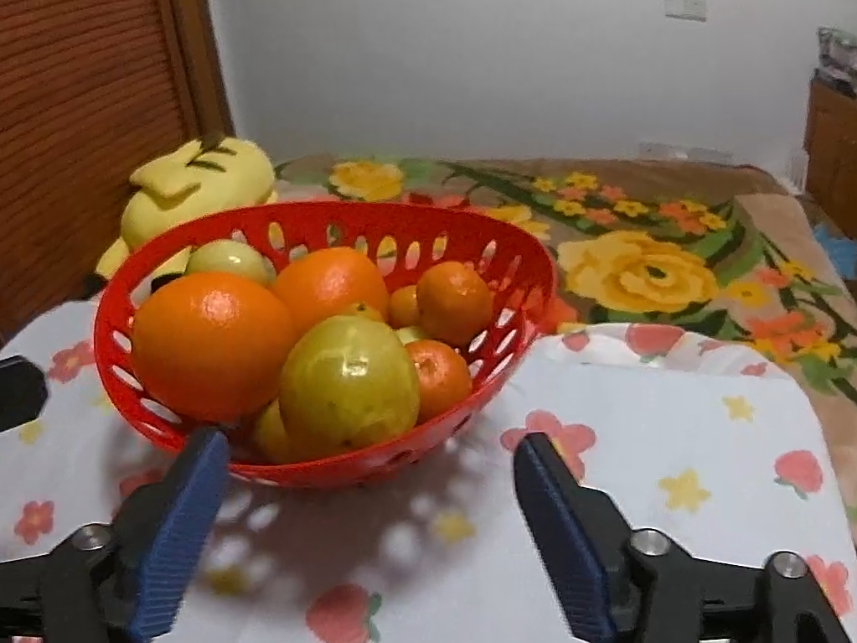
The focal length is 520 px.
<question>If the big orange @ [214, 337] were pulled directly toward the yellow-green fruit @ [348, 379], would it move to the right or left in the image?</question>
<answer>Right.</answer>
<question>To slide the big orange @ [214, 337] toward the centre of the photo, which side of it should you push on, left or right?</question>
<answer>Left.</answer>
